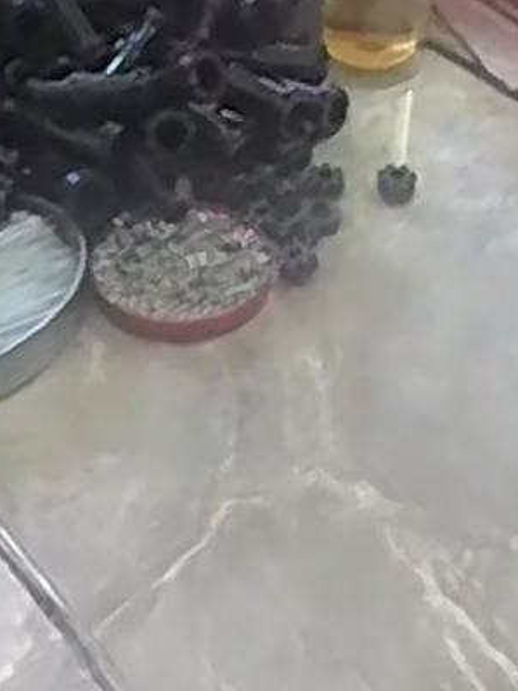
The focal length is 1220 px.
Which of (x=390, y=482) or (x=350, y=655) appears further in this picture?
(x=390, y=482)

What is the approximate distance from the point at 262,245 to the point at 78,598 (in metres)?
0.197

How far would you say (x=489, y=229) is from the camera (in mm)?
589

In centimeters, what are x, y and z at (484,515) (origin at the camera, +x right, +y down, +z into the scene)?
(8.7, 6.5, 46.9)

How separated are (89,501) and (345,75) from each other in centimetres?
31.3

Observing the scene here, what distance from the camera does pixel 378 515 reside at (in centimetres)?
47.0

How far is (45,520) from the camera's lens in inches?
18.24

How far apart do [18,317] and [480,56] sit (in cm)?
32.4

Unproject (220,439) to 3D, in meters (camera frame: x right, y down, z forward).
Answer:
(-0.015, 0.038, 0.497)

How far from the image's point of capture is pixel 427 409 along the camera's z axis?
0.509 meters

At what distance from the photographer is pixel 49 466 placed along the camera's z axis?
0.484 metres

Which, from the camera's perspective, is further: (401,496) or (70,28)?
(70,28)

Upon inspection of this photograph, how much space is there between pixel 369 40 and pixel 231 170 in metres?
0.131

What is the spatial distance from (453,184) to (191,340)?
165 mm

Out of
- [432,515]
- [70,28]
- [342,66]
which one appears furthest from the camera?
[342,66]

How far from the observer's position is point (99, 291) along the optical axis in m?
0.540

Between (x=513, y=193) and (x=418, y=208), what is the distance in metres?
0.049

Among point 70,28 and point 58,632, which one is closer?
point 58,632

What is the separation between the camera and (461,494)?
18.73 inches

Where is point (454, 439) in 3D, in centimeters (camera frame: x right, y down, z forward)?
(7.9, 3.8, 49.6)

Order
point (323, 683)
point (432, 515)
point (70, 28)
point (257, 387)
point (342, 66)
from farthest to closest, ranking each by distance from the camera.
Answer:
point (342, 66) → point (70, 28) → point (257, 387) → point (432, 515) → point (323, 683)

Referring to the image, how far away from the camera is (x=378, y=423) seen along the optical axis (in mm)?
505

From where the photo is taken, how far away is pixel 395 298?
55.2 centimetres
